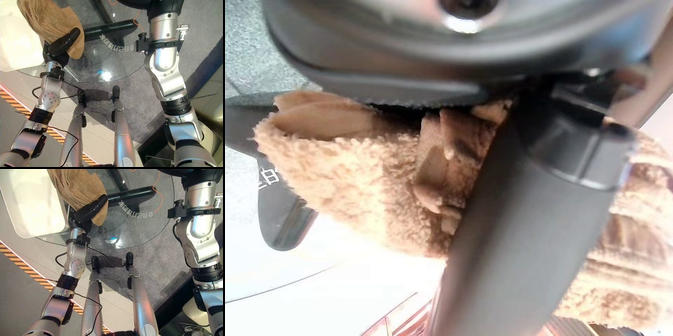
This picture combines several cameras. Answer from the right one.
How far is pixel (445, 306) from me, looking through this camera (millimeters)? About 81 mm
How far back from the lens is pixel (648, 22) (millimeters)? About 40 mm
Give the 3D distance separating pixel (503, 145) and pixel (445, 306). Measure in millimeters. About 64 mm
Tell me if pixel (459, 290) is farther away than pixel (625, 12). Yes
